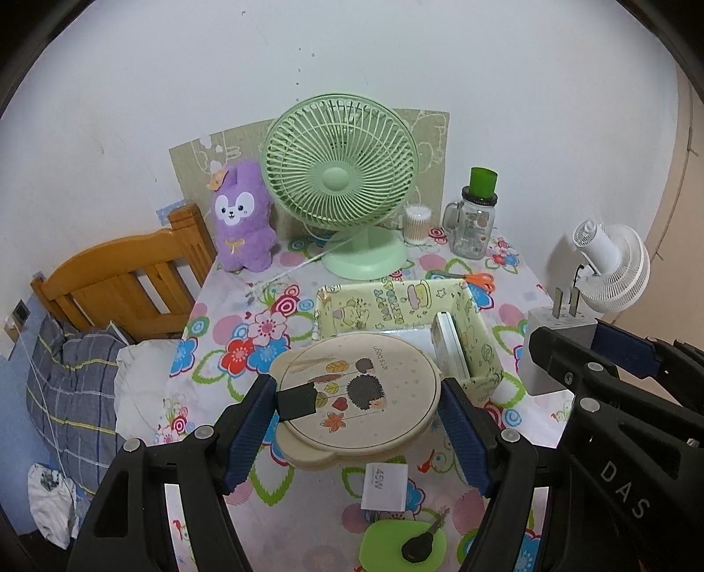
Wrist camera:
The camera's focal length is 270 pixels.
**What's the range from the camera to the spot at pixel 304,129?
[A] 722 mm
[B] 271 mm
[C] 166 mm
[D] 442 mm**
B

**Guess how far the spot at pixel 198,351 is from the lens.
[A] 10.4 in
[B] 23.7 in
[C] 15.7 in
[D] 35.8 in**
C

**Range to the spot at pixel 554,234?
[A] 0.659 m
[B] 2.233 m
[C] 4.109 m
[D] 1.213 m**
A

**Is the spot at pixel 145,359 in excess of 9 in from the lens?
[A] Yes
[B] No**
A

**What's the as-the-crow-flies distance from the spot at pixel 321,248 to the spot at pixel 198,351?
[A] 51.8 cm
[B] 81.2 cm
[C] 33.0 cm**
C

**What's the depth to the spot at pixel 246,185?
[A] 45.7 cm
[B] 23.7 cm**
A

